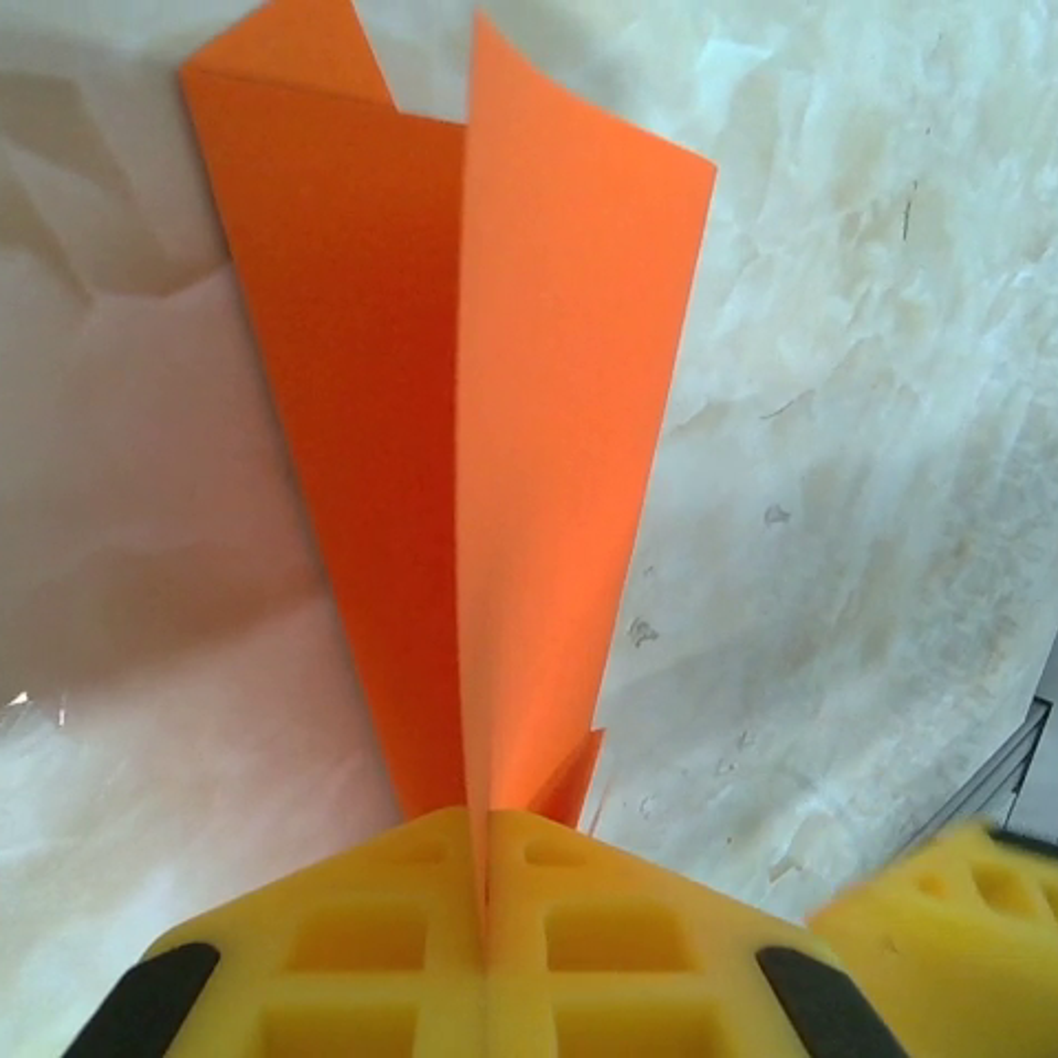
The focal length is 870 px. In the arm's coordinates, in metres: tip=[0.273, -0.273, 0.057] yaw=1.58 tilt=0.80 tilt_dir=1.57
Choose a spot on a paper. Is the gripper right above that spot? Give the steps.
Paper: pixel (463, 292)
Going straight down, the gripper lands at: (270, 687)
Gap right in the image ≈ 0.028 m
Gap up in the image ≈ 0.051 m
Image right, in the arm's axes = (cos(yaw), sin(yaw)) = (cos(1.58), sin(1.58)) = (-0.009, 1.000)
Image up, in the arm's axes = (-sin(yaw), cos(yaw)) = (-1.000, -0.009)
Move = gap right × image right + gap up × image up = 0.028 × (-0.009, 1.000) + 0.051 × (-1.000, -0.009) = (-0.051, 0.028) m
Target = tip + move = (0.273, -0.273) + (-0.051, 0.028) = (0.222, -0.245) m
Distance to move = √((-0.051)² + 0.028²) = 0.058 m
Lined up (within 0.02 m)? 0.058 ≥ 0.02, so no
